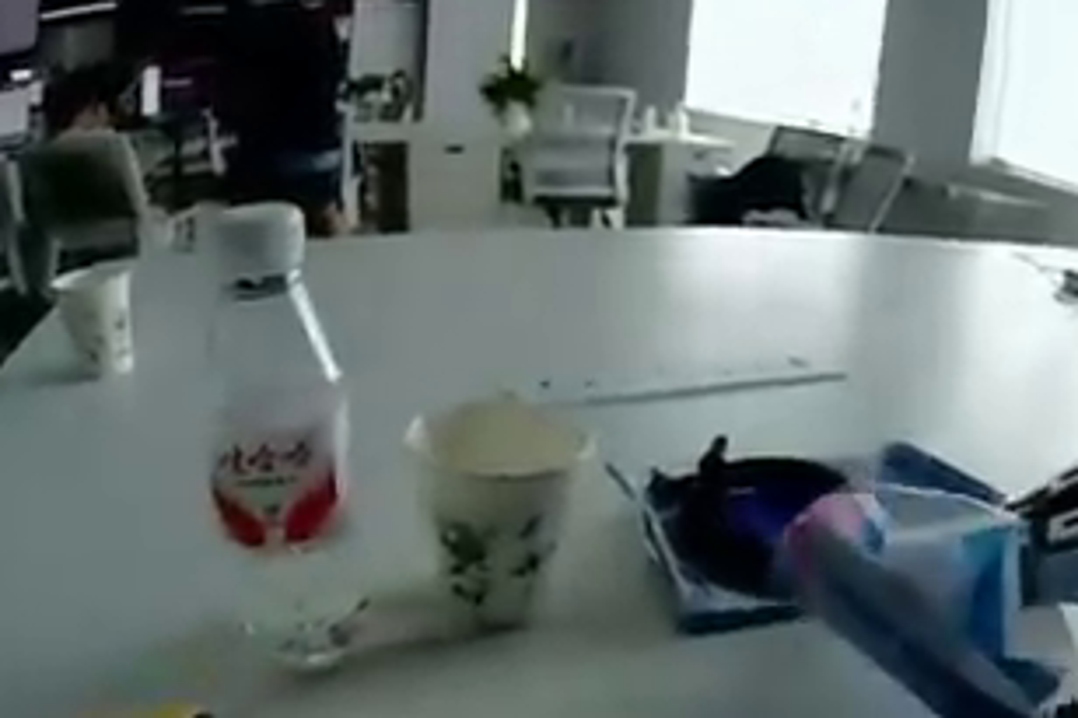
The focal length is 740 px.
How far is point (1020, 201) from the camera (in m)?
2.256
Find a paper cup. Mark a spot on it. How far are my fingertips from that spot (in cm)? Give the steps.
Where the fingertips would meet: pixel (596, 692), depth ≈ 12.4 cm
Paper cup: pixel (481, 443), depth ≈ 32.1 cm
Ahead = object depth - fingertip depth = 32.1 - 12.4 = 19.7 cm
Right of the fingertips ≈ -5.4 cm
Down from the fingertips ≈ -3.4 cm
Distance = sqrt(ahead^2 + right^2 + down^2) = sqrt(19.7^2 + (-5.4)^2 + (-3.4)^2) = 20.7 cm
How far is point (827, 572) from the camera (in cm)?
21.3
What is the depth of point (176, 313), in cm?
65.2
